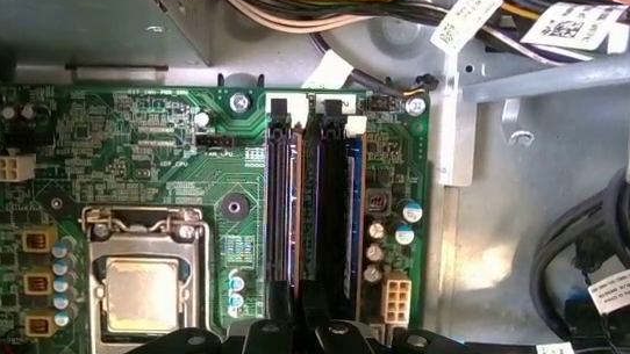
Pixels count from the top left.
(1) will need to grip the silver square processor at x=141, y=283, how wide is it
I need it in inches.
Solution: 1.2 in
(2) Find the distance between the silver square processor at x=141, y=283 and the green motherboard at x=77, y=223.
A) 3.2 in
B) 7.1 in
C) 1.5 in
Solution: C) 1.5 in
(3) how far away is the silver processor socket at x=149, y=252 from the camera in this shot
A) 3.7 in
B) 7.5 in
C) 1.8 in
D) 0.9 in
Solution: B) 7.5 in
